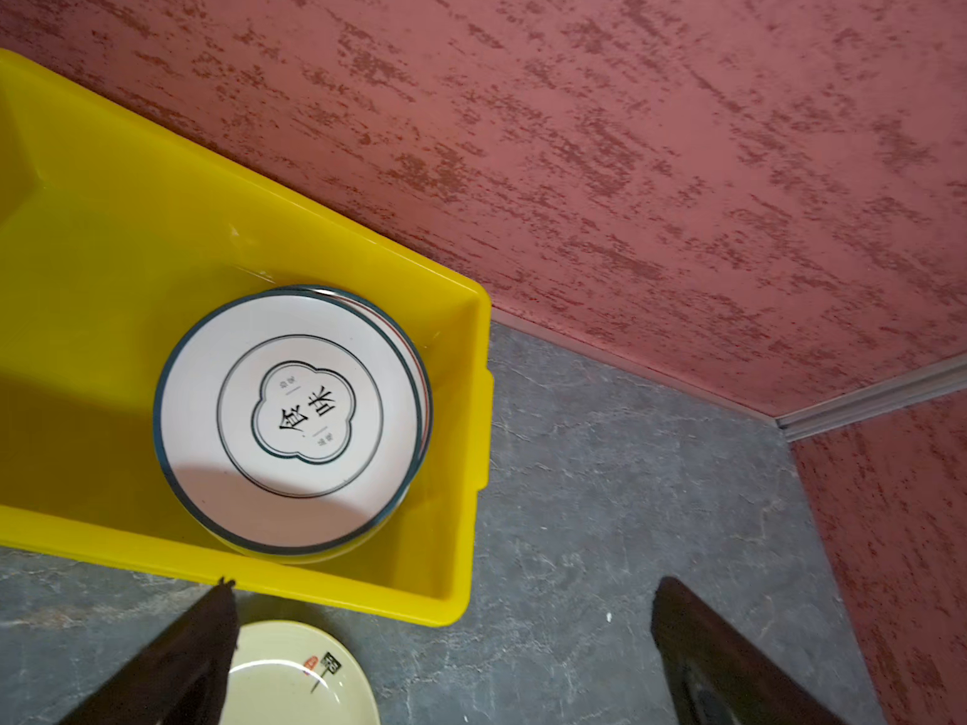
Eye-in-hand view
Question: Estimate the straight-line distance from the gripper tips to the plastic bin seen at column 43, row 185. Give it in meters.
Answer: 0.417 meters

